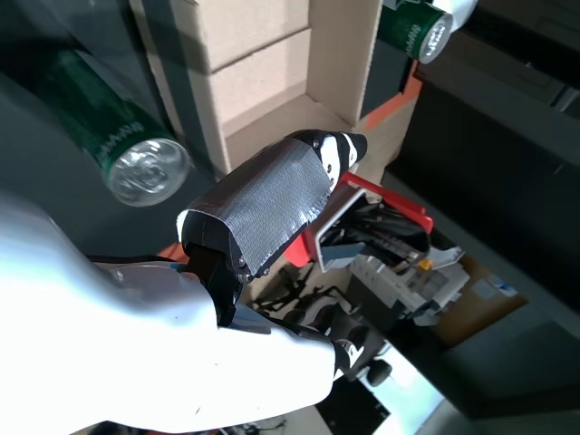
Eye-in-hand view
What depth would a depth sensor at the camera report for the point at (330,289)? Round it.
287 centimeters
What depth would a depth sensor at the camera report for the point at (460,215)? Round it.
250 centimeters
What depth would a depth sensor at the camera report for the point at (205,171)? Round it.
38 centimeters
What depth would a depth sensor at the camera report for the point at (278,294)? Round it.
296 centimeters
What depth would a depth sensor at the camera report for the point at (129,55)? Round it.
30 centimeters
